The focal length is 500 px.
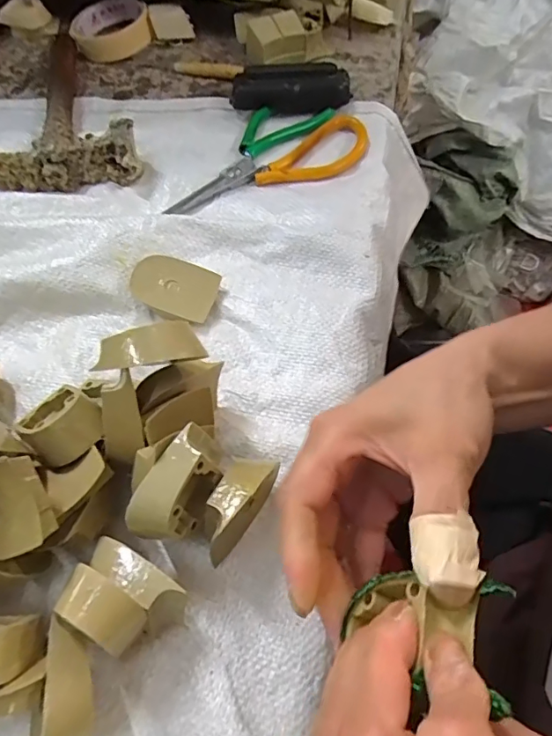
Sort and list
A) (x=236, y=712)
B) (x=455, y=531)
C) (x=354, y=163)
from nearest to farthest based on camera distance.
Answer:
(x=455, y=531) < (x=236, y=712) < (x=354, y=163)

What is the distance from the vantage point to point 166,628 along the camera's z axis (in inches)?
9.83

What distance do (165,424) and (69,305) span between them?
14.8cm

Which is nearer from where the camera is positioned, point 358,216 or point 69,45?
point 358,216

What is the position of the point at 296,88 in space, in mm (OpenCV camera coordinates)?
(18, -246, 442)

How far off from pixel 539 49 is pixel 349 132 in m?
0.739

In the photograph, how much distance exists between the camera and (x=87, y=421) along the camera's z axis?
0.257 meters

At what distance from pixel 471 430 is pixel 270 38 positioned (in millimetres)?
431

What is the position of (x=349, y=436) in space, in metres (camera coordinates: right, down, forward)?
(0.029, 0.027, 0.198)

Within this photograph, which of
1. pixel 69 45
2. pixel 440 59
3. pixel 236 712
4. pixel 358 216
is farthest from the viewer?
pixel 440 59

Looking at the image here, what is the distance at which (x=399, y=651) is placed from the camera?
0.153m

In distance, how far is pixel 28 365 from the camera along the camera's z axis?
33.7 centimetres

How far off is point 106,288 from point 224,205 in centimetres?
12.0

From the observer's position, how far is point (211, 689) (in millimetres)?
231

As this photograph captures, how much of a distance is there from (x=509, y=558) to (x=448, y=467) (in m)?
0.211

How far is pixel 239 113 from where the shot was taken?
1.507ft

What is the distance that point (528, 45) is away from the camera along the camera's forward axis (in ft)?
2.973

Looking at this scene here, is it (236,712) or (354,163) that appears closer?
(236,712)

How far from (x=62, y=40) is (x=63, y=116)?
0.421 feet

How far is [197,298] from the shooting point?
34.3 centimetres

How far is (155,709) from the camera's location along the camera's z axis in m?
0.232

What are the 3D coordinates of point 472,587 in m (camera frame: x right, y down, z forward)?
(0.062, 0.070, 0.158)

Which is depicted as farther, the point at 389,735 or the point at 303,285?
the point at 303,285
